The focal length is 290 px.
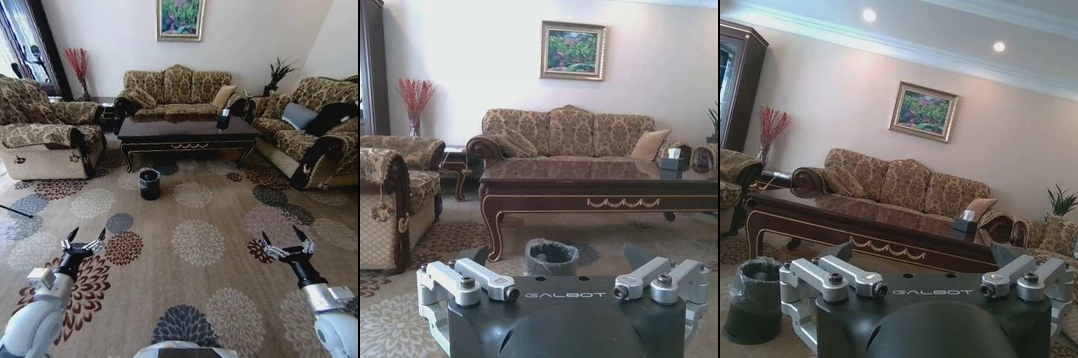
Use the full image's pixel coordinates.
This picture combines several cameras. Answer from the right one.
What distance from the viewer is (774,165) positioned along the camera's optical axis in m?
3.882

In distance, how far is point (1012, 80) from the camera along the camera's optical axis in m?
3.833

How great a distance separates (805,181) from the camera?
9.673 ft

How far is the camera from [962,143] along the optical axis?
3.855 m

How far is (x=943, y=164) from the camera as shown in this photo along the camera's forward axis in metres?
3.863

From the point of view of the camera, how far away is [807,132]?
387.7cm

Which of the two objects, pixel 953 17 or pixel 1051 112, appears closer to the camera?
pixel 953 17

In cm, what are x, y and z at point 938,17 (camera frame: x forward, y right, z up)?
(307.4, 41.6, 171.4)

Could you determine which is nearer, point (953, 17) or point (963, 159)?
point (953, 17)

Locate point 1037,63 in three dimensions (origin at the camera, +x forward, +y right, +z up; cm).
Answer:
(351.6, 170.0, 142.7)

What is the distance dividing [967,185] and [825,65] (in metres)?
2.405

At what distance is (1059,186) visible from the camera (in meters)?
3.843

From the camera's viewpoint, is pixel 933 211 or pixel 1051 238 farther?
pixel 933 211

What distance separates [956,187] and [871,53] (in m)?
2.074

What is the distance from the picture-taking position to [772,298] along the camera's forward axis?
1.205 m

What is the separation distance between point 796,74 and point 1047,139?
3.447 metres

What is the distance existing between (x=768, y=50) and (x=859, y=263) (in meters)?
3.082
